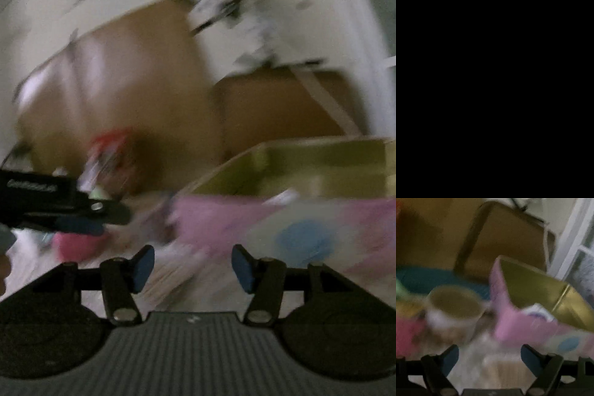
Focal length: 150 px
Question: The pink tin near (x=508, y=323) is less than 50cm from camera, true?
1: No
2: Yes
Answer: 2

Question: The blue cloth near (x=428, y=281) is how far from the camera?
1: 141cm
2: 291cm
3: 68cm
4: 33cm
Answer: 4

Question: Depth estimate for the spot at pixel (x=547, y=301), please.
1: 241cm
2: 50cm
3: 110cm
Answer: 2

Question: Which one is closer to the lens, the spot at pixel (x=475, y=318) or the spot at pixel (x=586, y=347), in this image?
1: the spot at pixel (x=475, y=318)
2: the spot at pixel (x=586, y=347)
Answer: 1

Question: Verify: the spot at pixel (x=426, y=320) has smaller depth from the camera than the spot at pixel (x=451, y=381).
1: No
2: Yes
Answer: 1

